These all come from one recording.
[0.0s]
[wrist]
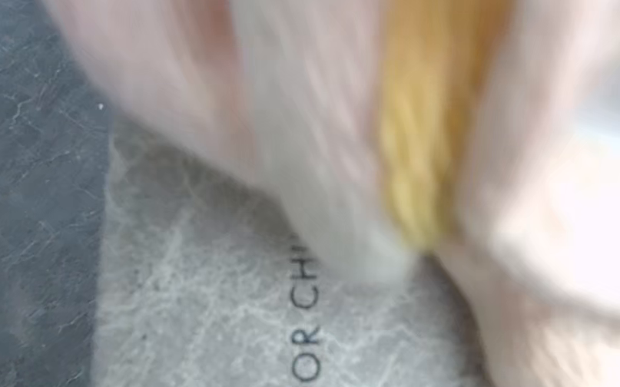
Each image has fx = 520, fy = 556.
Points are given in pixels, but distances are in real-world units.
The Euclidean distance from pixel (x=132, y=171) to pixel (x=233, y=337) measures 3.0 cm.
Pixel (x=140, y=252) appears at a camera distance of 8.0 cm.
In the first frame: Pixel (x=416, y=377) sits 7.5 cm from the camera.
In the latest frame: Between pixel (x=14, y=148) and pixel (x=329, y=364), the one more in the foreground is pixel (x=329, y=364).
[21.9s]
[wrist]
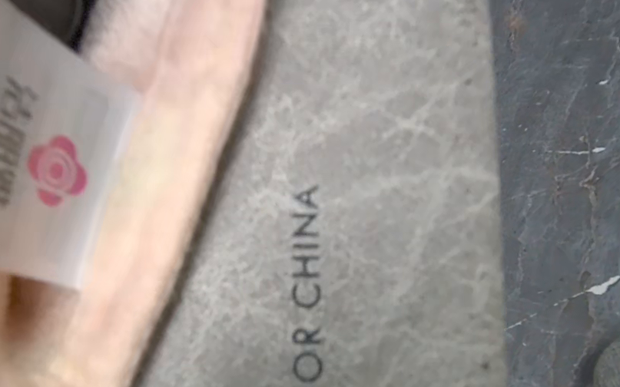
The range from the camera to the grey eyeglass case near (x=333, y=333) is 7.7 cm.
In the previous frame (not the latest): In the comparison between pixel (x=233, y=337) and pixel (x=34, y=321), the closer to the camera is pixel (x=233, y=337).
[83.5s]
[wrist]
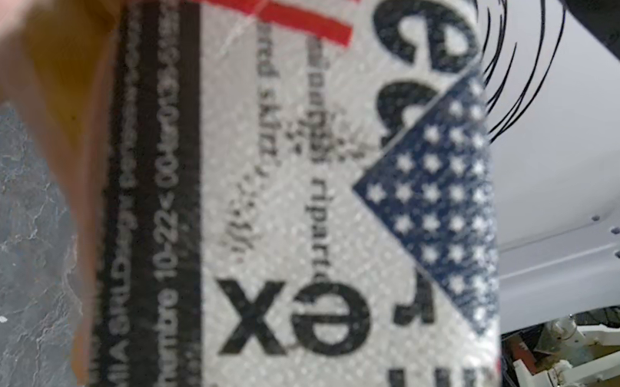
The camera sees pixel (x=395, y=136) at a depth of 7.7 cm.
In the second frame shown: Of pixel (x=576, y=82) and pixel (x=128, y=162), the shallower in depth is pixel (x=128, y=162).
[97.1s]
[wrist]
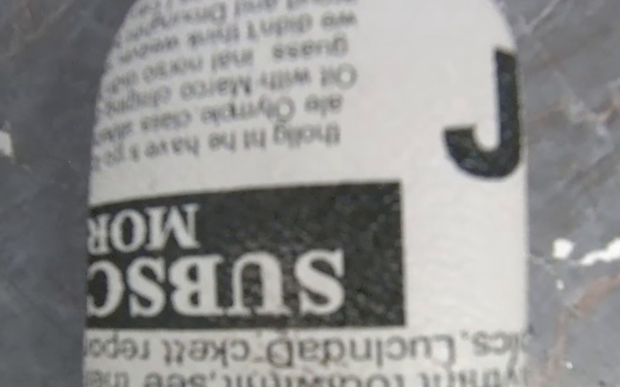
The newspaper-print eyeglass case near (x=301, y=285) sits 6.1 cm from the camera.
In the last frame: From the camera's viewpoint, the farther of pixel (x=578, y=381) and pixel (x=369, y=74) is pixel (x=578, y=381).
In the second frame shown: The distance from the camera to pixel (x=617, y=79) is 34.4 cm.
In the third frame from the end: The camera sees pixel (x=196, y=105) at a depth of 8.4 cm.
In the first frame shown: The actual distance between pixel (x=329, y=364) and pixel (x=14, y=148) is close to 20.8 cm.
